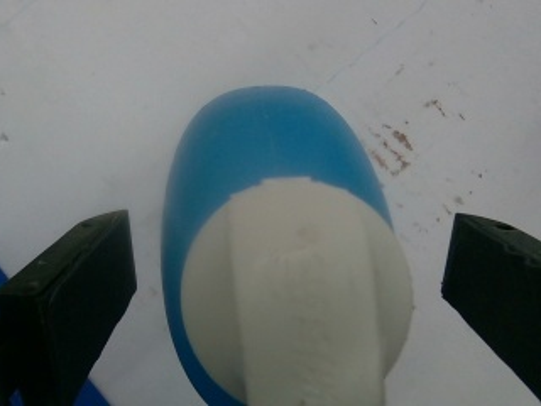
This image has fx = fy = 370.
Which object has the greater depth, the white cap at (306,286) or point (44,49)? Reply in plain English.
Answer: Point (44,49) is the farther one.
What is the direct line distance between the white cap at (306,286) and point (81,117)? Reply in plain English.
Answer: About 24.6 cm, straight-line.
How far does point (472,32) lie from the point of view of this shot? Reply in plain English.
Answer: Estimated at 26.0 cm.
Please report how much more distance separates the camera from point (81,117) than from point (31,305). Reply in plain English.
Answer: Approximately 18.2 cm.
Which is the closer of the two, point (462,229) or point (76,144)? Reply in plain English.
Answer: Point (462,229) is the nearer one.
Camera-to-point (469,32) range? Reply in plain English.
Answer: I'd estimate 26.0 cm.
